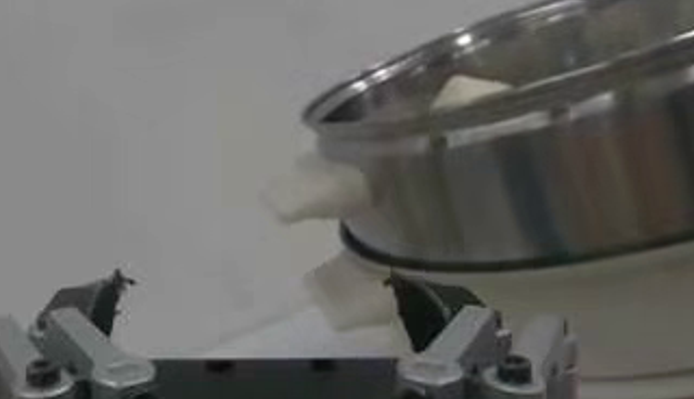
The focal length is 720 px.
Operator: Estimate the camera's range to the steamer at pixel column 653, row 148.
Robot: 0.273 m
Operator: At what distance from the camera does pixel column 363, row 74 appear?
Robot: 0.475 m
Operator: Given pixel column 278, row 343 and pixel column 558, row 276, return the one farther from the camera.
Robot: pixel column 278, row 343
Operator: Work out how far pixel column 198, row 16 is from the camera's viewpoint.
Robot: 0.607 m
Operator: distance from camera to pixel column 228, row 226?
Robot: 0.657 m
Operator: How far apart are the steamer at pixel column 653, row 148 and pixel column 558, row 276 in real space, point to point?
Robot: 0.059 m
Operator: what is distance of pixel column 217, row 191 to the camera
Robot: 0.646 m
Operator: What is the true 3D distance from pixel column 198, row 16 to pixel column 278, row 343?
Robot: 0.295 m
